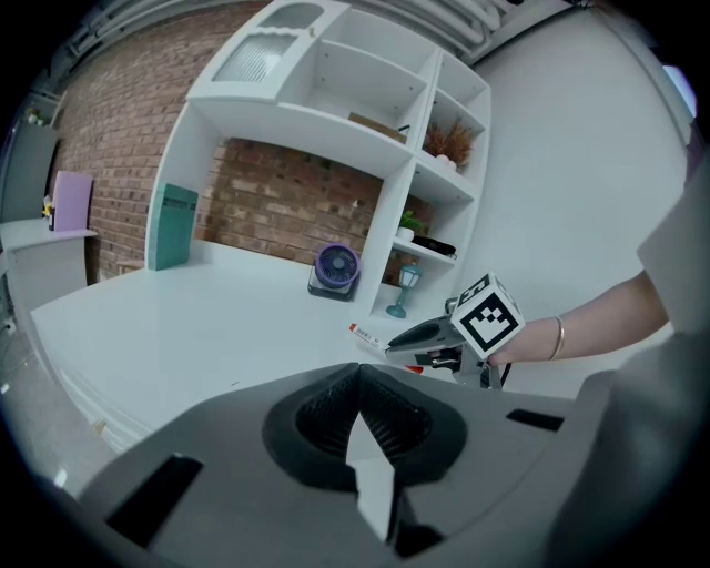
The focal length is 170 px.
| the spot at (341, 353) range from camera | 302 mm |
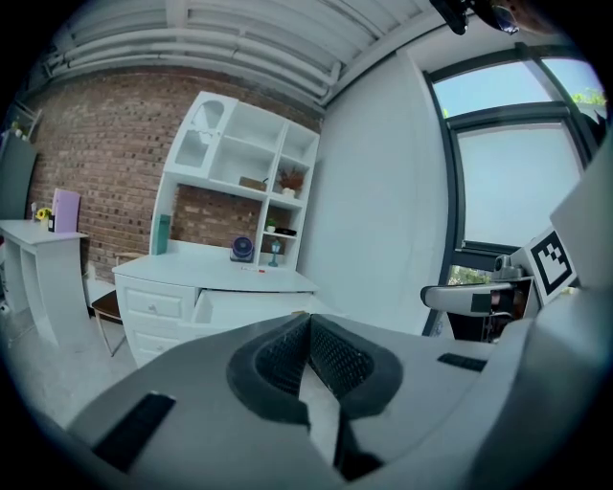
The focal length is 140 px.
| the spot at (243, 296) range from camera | 615 mm |
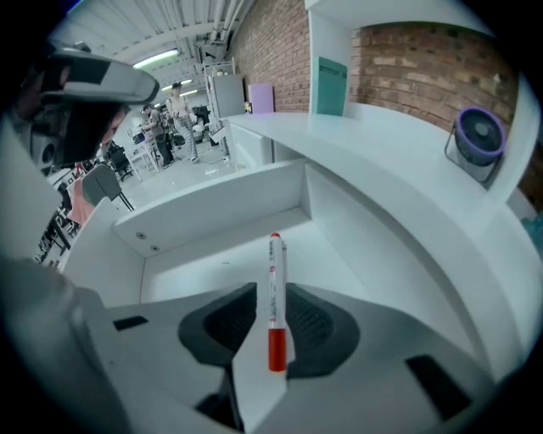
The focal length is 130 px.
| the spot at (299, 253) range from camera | 162 mm |
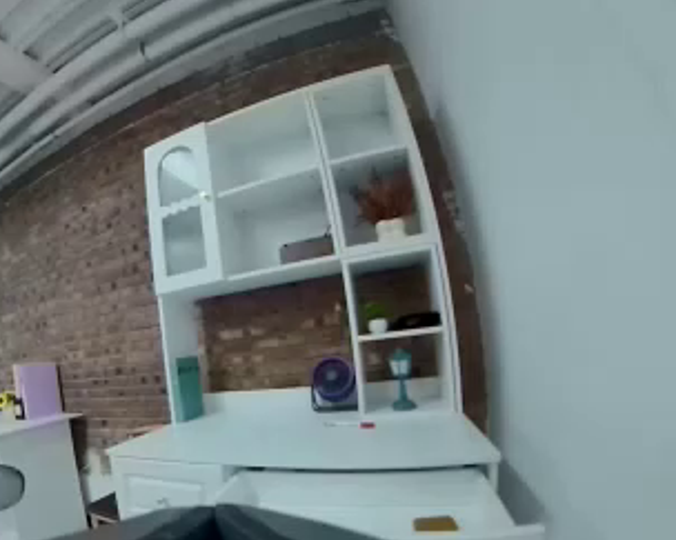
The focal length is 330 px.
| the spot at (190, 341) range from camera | 1288 mm |
